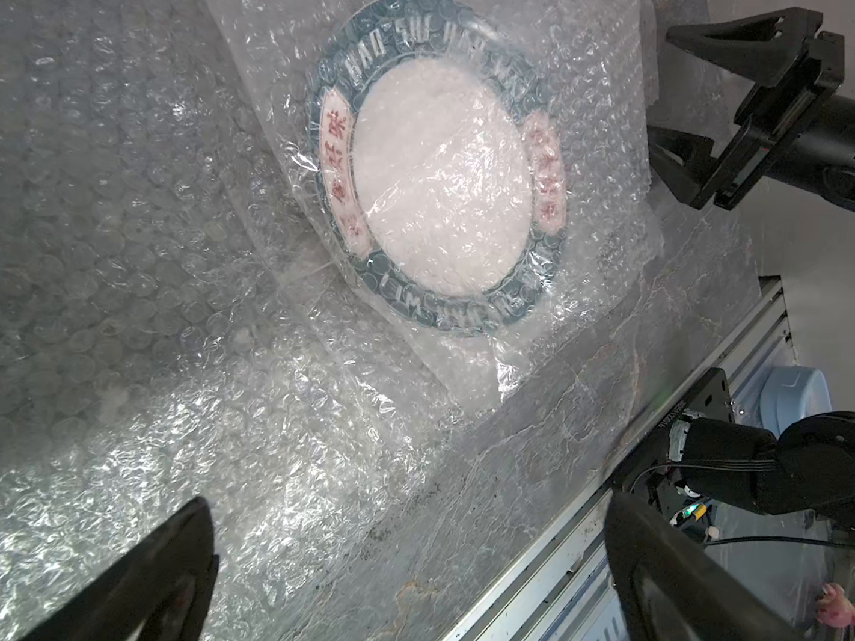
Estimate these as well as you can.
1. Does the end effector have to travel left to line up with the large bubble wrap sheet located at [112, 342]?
yes
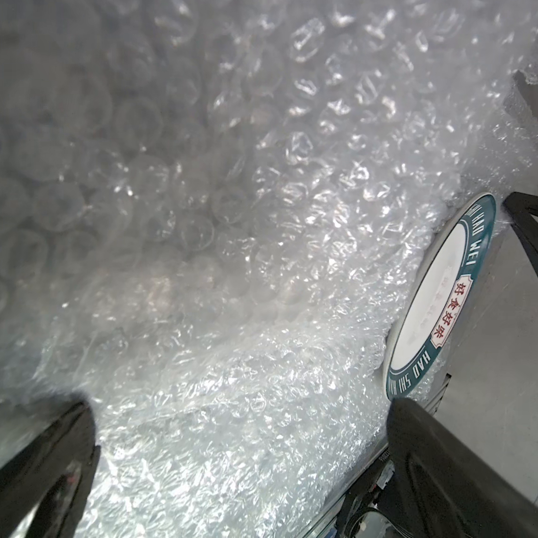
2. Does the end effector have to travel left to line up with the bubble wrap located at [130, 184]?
yes
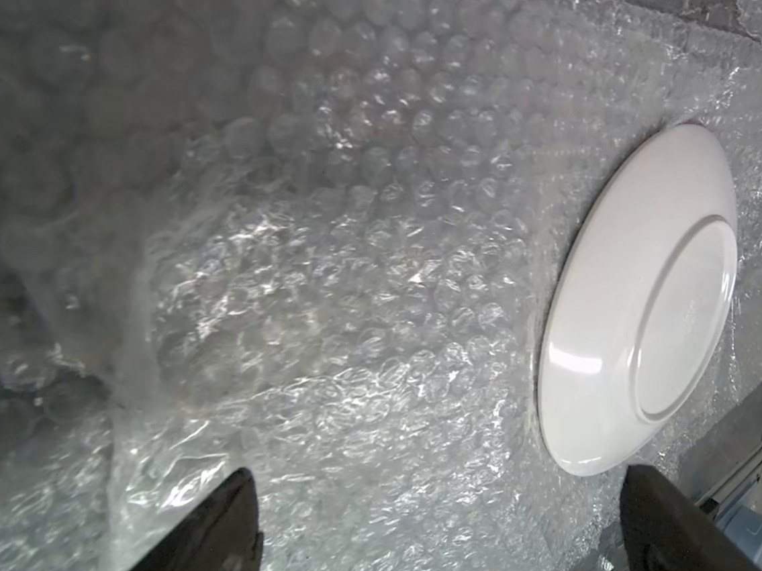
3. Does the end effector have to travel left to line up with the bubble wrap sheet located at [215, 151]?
yes
